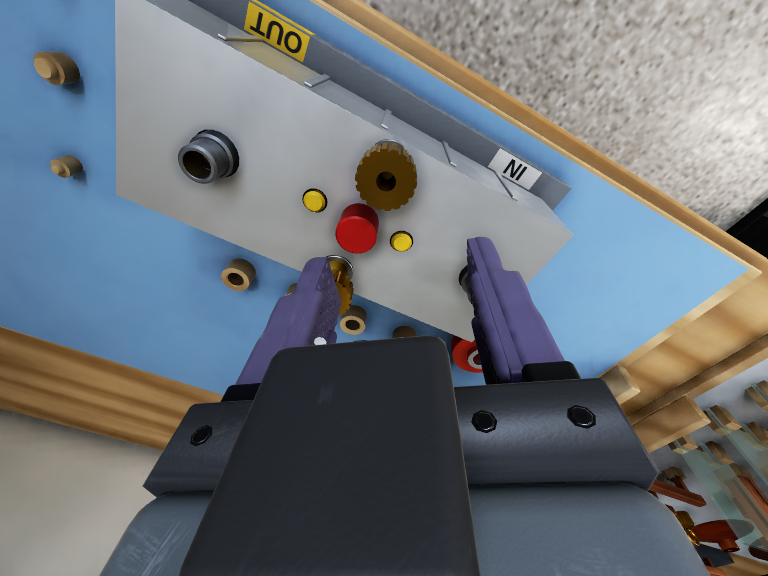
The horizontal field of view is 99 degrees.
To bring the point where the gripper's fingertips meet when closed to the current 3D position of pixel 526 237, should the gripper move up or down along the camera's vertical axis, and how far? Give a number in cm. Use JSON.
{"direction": "up", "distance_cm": 2.1}

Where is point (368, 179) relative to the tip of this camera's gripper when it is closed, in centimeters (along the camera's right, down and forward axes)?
(-1.4, -4.0, -1.4)

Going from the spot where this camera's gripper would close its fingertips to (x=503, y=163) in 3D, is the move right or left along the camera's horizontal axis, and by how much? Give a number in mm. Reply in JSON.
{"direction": "right", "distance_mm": 71}

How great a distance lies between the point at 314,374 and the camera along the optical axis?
0.05 metres

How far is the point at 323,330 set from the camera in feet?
0.45

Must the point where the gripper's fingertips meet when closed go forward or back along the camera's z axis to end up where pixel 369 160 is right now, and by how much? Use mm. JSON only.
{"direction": "back", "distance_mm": 19}

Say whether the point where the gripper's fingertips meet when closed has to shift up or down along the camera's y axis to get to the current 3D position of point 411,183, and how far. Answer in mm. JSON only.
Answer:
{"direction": "up", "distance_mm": 38}

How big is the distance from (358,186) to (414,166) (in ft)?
0.09

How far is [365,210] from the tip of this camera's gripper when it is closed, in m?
0.04

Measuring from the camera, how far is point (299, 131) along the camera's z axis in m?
0.16

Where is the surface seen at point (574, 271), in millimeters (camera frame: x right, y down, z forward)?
(161, -14, 280)

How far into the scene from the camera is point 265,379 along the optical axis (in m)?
0.05

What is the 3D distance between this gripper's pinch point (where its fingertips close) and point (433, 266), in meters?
0.05

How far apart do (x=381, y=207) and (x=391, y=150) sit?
0.03 meters

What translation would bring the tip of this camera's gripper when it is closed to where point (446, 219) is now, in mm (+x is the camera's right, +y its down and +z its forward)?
(28, -31, 27)

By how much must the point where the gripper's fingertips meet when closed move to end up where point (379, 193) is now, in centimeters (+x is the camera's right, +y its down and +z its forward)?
(-0.9, -3.5, -1.1)

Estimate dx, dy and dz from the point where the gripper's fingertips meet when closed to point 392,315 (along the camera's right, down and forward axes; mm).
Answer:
(1, 34, 162)

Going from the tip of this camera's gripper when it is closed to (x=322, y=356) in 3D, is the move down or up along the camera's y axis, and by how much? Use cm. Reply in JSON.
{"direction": "down", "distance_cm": 1.9}

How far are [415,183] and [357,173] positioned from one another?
2.6 cm

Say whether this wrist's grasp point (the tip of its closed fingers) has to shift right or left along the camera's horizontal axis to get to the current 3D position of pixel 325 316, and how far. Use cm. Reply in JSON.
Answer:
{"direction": "left", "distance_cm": 3.3}
